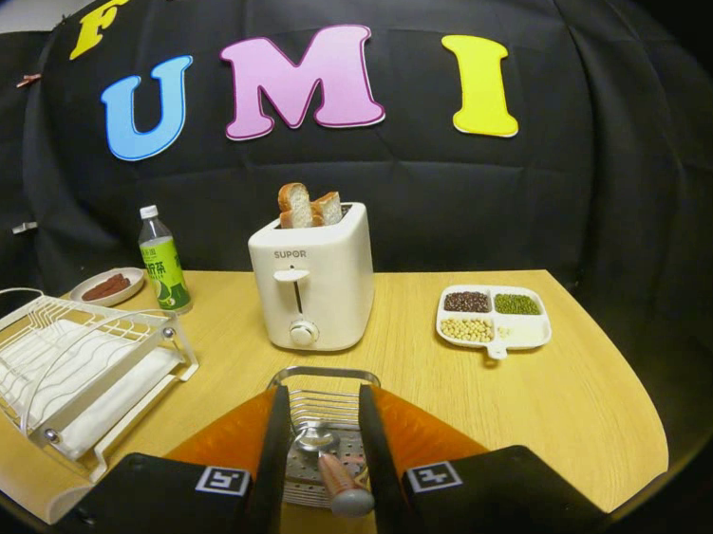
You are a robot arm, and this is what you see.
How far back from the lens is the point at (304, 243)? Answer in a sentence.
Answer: The distance between the lens and the point at (304, 243) is 31.9 centimeters.
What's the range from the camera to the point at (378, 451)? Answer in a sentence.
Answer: Along the camera's viewing axis, the point at (378, 451) is 8.8 centimeters out.
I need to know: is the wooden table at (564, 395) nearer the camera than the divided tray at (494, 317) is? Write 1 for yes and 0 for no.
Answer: 1
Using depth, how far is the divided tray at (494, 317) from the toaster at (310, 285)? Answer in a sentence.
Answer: The distance of the divided tray at (494, 317) from the toaster at (310, 285) is about 24.7 centimeters.
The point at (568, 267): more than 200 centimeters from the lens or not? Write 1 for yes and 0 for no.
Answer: 0
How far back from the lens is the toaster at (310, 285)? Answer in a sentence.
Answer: The toaster at (310, 285) has a depth from the camera of 33.1 centimeters.
